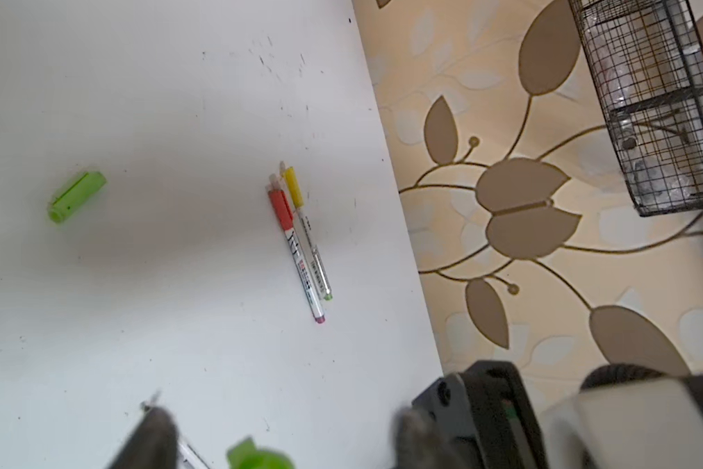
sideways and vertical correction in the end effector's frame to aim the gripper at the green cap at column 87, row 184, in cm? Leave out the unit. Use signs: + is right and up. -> (-12.8, -5.4)
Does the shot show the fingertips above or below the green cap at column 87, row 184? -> below
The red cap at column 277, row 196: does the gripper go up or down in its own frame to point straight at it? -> down
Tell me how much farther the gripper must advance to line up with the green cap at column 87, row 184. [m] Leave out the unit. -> 0.200
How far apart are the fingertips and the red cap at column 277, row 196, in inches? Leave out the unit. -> 14.7
